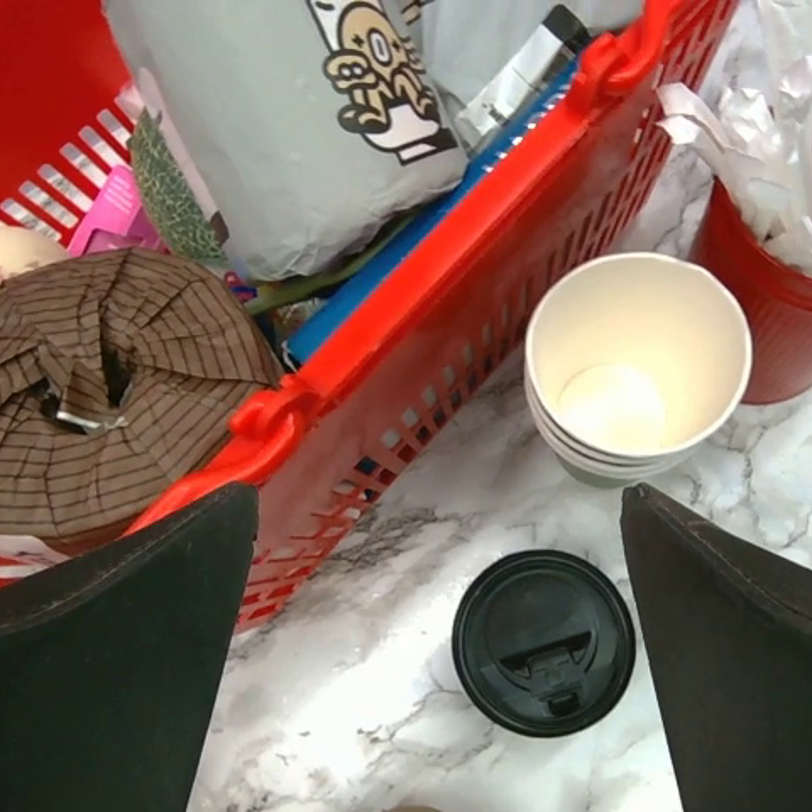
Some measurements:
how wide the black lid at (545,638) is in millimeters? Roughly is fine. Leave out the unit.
93
